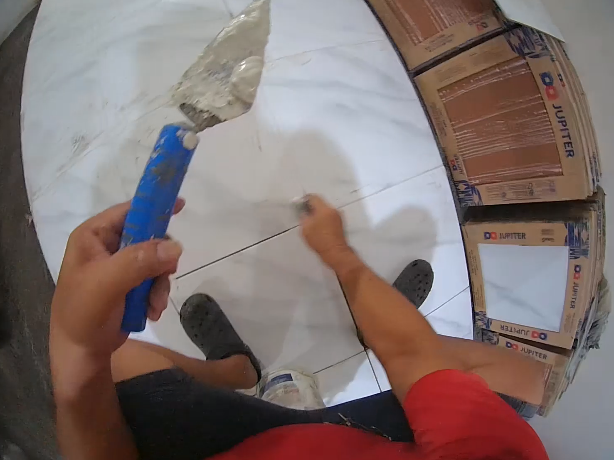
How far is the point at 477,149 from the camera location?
1.765 ft

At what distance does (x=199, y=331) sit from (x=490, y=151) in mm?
840

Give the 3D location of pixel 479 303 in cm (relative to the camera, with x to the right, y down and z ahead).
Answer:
(58.7, 24.9, 70.5)

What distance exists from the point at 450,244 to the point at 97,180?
3.206ft

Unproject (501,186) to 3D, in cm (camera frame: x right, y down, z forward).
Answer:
(50.4, -11.6, 51.8)

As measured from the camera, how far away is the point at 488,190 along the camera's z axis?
56.0cm

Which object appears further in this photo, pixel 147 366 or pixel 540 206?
pixel 540 206

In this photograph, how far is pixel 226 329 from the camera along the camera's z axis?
21.79 inches

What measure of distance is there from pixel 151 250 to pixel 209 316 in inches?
17.61

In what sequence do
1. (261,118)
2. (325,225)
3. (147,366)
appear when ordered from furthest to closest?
(261,118) → (325,225) → (147,366)

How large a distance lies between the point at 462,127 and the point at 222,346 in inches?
32.26

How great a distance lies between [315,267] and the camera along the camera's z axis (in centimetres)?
61.8

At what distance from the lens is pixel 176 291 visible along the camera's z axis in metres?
0.551

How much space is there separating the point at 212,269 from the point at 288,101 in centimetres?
42.9

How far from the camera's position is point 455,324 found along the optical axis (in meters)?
0.714

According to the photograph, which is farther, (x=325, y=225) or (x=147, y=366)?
(x=325, y=225)

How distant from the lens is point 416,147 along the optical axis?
1.964 ft

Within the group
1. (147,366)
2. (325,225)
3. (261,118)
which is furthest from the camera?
(261,118)

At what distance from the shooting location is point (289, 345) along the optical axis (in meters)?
0.619

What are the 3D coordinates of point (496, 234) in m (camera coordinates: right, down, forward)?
(0.516, 0.009, 0.560)

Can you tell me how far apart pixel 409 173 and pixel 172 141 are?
583 millimetres

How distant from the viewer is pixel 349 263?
387 millimetres
